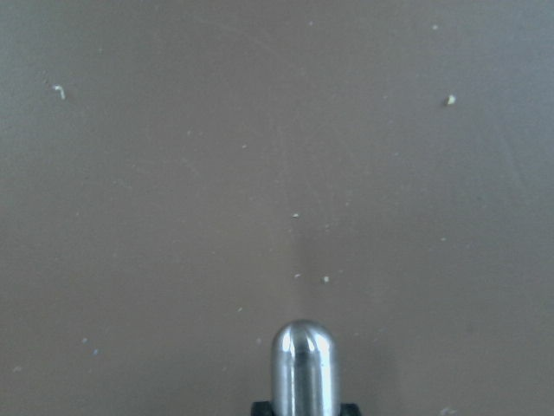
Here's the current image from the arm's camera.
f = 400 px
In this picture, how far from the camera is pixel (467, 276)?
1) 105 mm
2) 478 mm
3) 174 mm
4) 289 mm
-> 3
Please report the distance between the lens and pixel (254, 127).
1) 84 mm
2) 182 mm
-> 2
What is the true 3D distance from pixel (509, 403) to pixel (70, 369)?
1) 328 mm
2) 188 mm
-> 2
